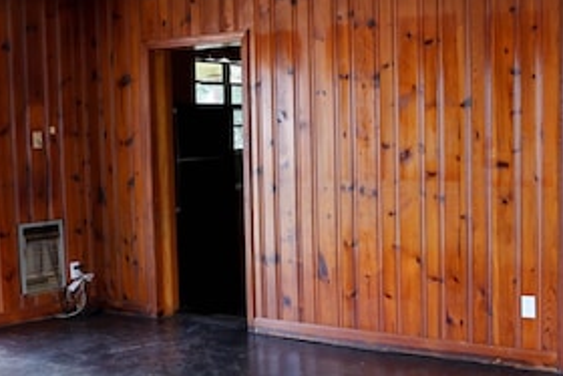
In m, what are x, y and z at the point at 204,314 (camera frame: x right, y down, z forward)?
(-0.58, 0.97, 6.43)

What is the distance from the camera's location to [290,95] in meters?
5.55

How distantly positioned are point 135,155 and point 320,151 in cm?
167

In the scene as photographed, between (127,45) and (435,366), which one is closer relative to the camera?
(435,366)

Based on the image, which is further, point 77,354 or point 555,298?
point 77,354

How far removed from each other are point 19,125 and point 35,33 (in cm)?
71

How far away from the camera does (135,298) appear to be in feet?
21.5

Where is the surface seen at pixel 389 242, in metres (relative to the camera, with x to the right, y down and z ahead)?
(0.68, 0.34, 5.16)

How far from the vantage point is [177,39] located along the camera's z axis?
20.0 ft

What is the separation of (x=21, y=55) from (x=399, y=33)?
9.63 feet

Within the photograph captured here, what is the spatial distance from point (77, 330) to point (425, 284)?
2582 mm

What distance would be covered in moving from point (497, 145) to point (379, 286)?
3.93 ft

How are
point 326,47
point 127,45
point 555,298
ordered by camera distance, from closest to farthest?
point 555,298
point 326,47
point 127,45

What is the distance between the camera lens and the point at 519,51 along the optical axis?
4565 mm

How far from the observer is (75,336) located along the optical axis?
589cm

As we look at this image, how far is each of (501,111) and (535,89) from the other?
24 centimetres

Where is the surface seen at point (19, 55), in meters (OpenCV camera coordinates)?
(-1.90, -0.97, 6.36)

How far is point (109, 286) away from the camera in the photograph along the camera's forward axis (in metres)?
6.73

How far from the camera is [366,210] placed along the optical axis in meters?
5.24

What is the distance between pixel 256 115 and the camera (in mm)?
5747

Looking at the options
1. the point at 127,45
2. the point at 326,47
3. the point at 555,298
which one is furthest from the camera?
the point at 127,45

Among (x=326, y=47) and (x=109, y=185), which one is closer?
(x=326, y=47)

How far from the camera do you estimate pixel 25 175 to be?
6.39 m
